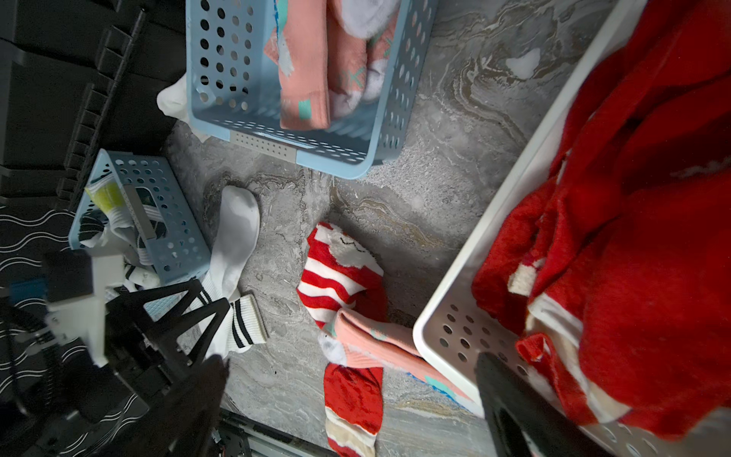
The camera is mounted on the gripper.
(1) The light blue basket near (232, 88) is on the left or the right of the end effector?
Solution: left
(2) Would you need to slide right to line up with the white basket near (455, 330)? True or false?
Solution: True
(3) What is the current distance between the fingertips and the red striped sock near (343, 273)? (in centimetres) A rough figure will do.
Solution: 16
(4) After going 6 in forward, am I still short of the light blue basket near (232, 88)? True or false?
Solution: True
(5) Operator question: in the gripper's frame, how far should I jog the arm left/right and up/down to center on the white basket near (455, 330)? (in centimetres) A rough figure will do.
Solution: 8 right, 7 down
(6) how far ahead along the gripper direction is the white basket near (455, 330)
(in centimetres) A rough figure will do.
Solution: 8
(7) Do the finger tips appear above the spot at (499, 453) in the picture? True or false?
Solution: True
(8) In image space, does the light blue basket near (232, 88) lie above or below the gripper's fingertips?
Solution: Above
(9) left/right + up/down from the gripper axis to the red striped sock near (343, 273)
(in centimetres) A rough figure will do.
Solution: 1 left, 7 down
